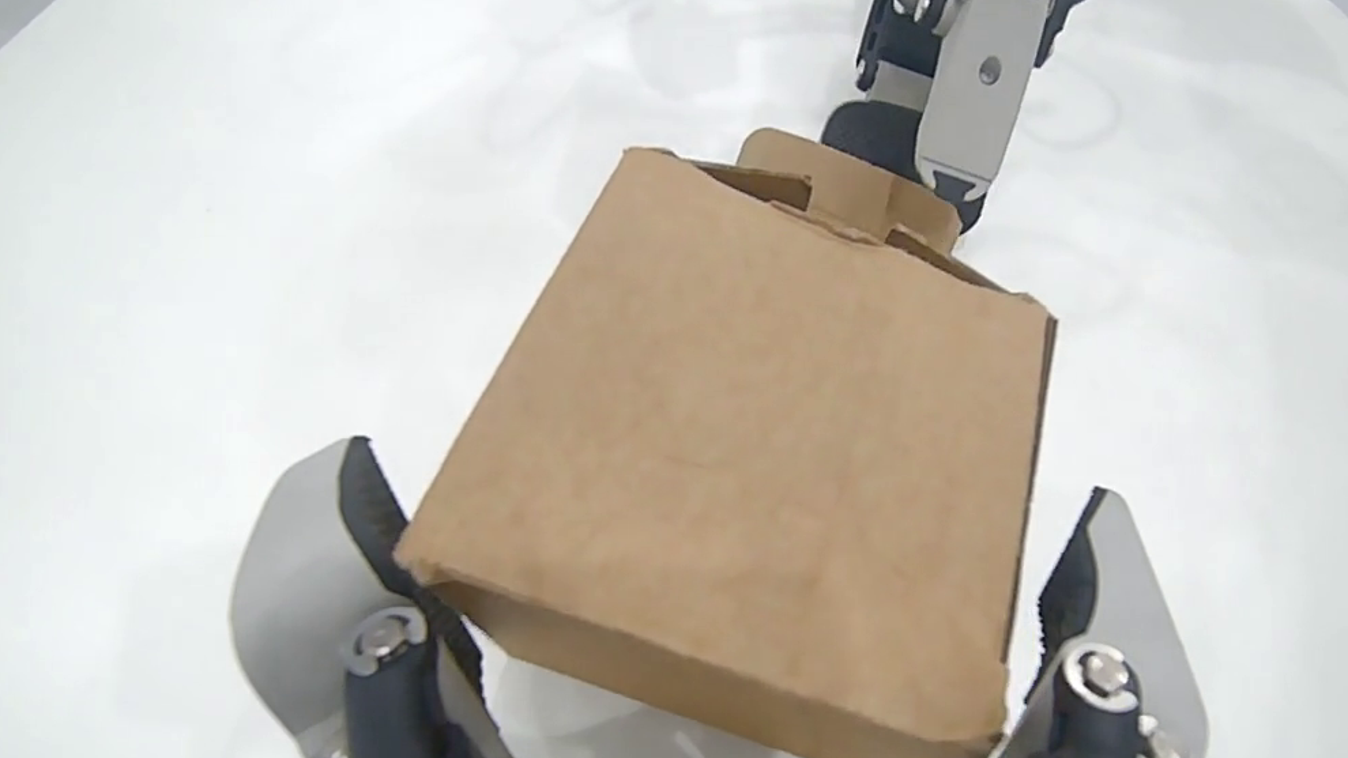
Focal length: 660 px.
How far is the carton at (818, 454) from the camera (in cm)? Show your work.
Real span ≈ 8.0 cm
Edge pixels: (510, 345), (1025, 527)
Span in the image = √((1025 - 510)² + (527 - 345)²) = 546 px
Distance = focal length × real span / span in the image = 660 × 8.0 / 546 = 9.7 cm
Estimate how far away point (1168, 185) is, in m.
0.273
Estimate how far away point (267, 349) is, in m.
0.171
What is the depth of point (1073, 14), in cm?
31.6
